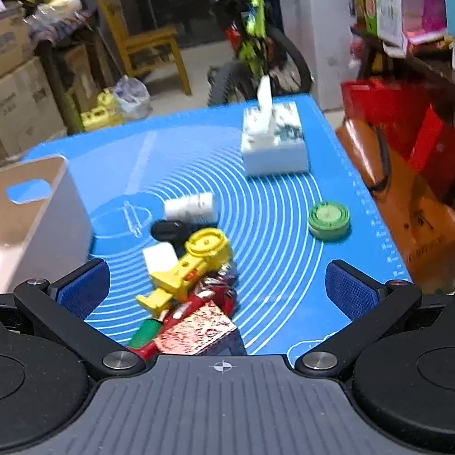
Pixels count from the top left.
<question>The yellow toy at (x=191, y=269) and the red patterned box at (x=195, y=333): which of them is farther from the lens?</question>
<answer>the yellow toy</answer>
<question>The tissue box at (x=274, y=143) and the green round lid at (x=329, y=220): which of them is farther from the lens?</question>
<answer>the tissue box</answer>
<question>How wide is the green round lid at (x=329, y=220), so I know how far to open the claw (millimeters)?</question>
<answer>approximately 48 millimeters</answer>
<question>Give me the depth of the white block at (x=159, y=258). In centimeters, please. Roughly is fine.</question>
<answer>approximately 35 centimeters</answer>
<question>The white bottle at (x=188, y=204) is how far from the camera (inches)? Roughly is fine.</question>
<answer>approximately 16 inches</answer>
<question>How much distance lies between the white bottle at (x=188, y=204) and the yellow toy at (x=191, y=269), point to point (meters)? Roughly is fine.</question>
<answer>approximately 0.10 meters</answer>
